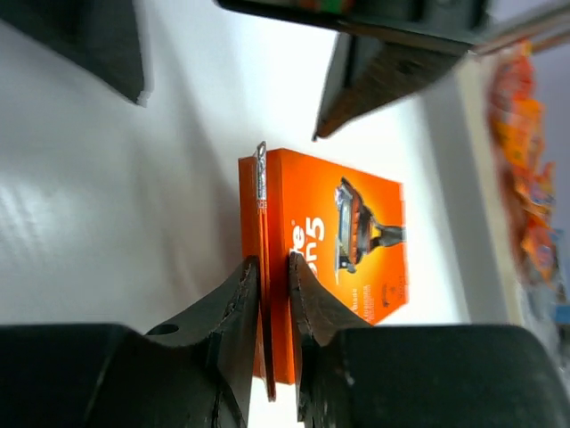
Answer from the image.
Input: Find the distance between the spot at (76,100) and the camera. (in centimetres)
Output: 15.1 cm
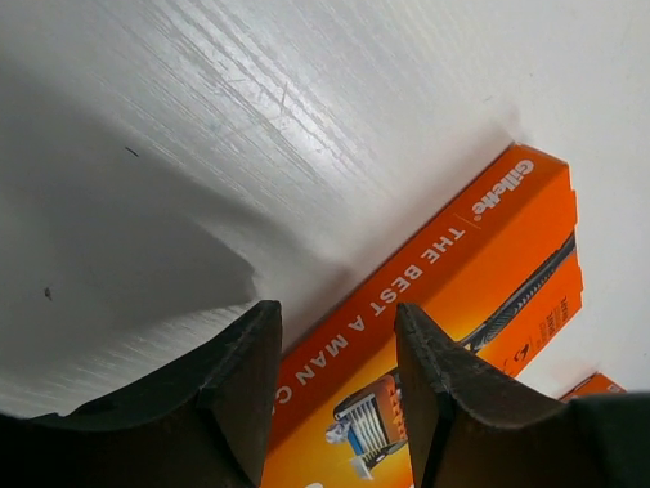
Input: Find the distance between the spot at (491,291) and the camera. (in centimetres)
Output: 18.1 cm
